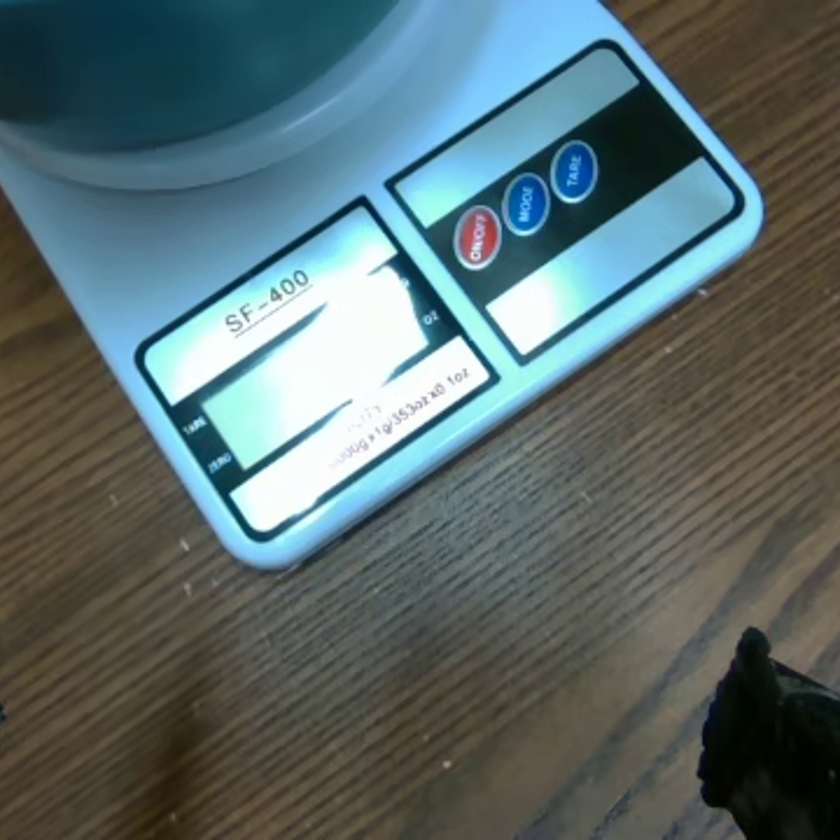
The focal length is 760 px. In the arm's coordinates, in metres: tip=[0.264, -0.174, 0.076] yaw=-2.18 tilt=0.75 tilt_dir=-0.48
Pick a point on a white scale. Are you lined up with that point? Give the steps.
White scale: pixel (339, 302)
Going straight down, the gripper lands at: (404, 671)
Error right in the picture ≈ -0.014 m
Error up in the picture ≈ 0.083 m
Picture right, in the arm's axes = (cos(yaw), sin(yaw)) = (cos(-2.18), sin(-2.18)) = (-0.572, -0.820)
Picture up, in the arm's axes = (-sin(yaw), cos(yaw)) = (0.820, -0.572)
Move = error right × picture right + error up × picture up = -0.014 × (-0.572, -0.820) + 0.083 × (0.820, -0.572) = (0.076, -0.036) m
Target = tip + move = (0.264, -0.174) + (0.076, -0.036) = (0.340, -0.210) m
Distance to move = √(0.076² + (-0.036)²) = 0.084 m
Lined up (within 0.02 m)? 0.084 ≥ 0.02, so no
